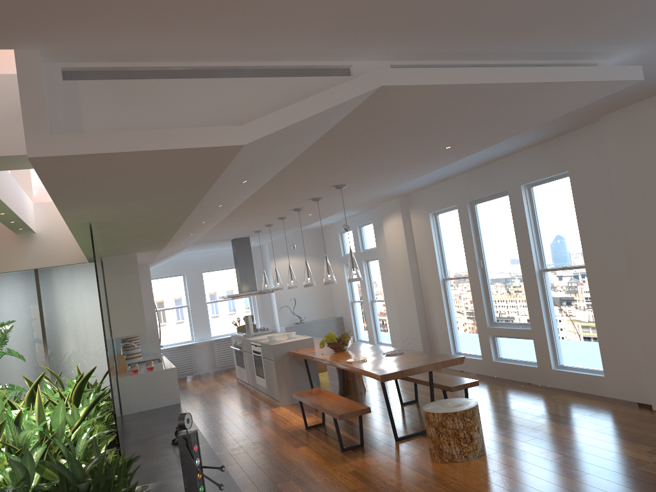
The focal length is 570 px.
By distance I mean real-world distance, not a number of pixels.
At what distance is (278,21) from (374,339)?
898 cm

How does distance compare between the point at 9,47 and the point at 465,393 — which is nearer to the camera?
the point at 9,47

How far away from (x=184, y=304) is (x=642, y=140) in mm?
9545

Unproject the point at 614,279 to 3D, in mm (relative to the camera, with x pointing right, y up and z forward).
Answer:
(2768, -325, 5498)

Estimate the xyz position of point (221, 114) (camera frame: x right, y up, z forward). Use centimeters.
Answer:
(-50, 62, 267)

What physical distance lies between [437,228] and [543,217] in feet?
7.21

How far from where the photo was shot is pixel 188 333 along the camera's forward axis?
12094mm

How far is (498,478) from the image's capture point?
411 centimetres

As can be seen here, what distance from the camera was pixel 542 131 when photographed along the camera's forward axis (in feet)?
18.1

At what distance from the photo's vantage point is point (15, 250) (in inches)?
276

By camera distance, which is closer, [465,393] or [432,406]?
[432,406]

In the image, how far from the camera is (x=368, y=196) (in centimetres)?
702

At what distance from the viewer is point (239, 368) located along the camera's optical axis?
32.7ft

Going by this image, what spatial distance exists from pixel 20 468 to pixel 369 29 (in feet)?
9.98

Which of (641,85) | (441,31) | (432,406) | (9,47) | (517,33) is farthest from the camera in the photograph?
(432,406)

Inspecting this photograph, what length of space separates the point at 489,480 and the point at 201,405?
547cm

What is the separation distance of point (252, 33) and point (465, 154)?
3063 mm

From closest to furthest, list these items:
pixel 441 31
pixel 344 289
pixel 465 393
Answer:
pixel 441 31, pixel 465 393, pixel 344 289

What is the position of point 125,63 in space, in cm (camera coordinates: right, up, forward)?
(-91, 82, 254)

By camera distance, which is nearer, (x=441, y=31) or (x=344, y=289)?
(x=441, y=31)

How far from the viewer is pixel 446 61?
3.14m

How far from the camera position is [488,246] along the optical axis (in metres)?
7.38

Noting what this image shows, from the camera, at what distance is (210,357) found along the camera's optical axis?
12.1 meters
